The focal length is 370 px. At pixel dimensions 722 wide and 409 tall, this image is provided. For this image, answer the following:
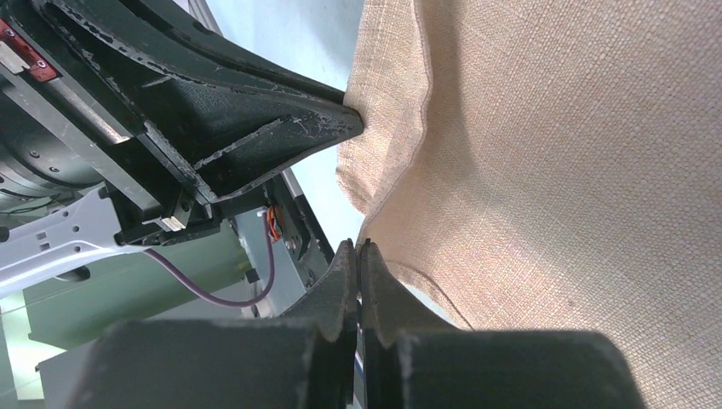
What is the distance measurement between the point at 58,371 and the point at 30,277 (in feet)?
5.970

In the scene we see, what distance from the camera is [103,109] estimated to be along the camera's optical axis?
12.8 centimetres

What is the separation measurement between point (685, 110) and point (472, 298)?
0.102 metres

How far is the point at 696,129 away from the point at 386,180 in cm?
11.3

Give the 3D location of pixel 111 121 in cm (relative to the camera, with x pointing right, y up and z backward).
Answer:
(-9.1, 3.0, -13.1)

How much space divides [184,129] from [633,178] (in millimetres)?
160

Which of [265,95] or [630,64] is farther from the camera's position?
[265,95]

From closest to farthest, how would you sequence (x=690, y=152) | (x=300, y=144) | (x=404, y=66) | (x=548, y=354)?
(x=548, y=354)
(x=690, y=152)
(x=404, y=66)
(x=300, y=144)

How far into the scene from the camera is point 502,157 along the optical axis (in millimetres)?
124

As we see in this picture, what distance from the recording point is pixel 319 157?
0.919 feet

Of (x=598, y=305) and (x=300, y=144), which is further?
(x=300, y=144)

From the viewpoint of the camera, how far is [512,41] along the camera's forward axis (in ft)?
0.354

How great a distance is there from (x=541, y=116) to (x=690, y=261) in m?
0.052

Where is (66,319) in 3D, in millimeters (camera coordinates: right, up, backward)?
(-1367, -525, -1668)

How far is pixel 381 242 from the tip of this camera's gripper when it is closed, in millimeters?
44

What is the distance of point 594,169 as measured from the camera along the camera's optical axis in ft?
0.327

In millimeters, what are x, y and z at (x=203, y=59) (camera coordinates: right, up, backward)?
(-63, 57, -144)

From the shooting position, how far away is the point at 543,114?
0.107m

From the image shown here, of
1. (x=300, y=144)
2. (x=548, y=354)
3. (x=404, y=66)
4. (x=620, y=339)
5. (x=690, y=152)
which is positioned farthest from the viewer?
(x=300, y=144)

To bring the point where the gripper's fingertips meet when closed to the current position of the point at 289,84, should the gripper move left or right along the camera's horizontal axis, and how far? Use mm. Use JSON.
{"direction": "left", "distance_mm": 32}

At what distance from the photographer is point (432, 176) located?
0.512ft

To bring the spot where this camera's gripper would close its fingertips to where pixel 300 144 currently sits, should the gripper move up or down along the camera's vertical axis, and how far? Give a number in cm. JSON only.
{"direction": "up", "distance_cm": 4.5}

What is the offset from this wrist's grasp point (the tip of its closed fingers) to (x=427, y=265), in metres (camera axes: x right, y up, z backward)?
(0.032, -0.012, -0.025)

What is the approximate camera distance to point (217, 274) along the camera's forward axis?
194.8 centimetres

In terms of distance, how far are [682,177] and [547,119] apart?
1.41 inches

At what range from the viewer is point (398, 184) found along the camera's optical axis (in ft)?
0.555
